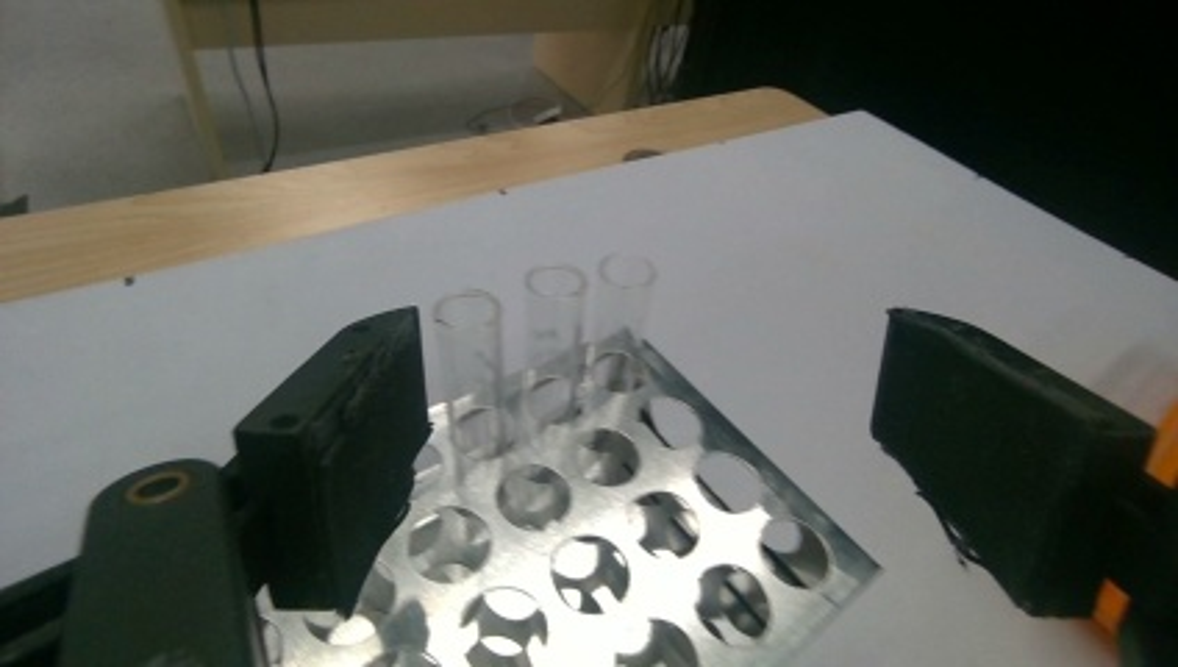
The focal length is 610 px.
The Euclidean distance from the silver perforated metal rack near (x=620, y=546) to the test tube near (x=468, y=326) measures 6 centimeters.
